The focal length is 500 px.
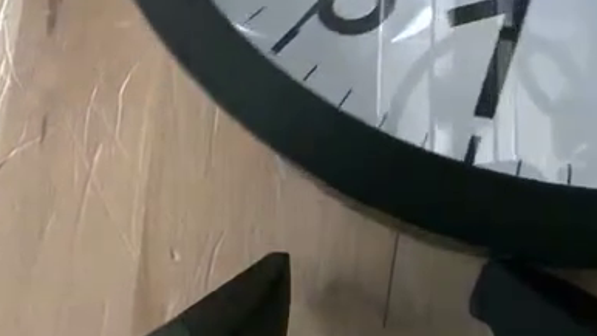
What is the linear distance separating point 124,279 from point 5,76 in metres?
0.066

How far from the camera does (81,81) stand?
139 mm

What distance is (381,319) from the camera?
11.3 cm

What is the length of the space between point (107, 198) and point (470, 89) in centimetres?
9.5

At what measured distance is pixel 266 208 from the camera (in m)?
0.123

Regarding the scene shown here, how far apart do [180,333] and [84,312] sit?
0.235ft

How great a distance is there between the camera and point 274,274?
0.093m

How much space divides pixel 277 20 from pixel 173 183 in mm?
49

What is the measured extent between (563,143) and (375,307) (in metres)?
0.057

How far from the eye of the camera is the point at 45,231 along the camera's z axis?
135 millimetres

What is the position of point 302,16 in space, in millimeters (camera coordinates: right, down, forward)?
(1, -38, 128)

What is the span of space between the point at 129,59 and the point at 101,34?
0.037ft

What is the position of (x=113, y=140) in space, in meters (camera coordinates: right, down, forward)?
(-0.047, -0.007, 0.135)

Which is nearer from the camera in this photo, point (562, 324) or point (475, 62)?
point (562, 324)

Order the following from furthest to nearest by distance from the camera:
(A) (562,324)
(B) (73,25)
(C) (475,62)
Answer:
(B) (73,25) > (C) (475,62) > (A) (562,324)

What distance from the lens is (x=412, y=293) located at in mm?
112

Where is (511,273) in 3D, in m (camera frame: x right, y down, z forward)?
(0.041, 0.020, 0.092)

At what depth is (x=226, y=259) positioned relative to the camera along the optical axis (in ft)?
0.404

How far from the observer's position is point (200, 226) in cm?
12.6

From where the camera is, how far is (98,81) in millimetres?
138

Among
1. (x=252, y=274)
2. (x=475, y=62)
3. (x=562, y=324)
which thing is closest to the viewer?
(x=562, y=324)

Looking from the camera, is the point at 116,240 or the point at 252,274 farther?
the point at 116,240
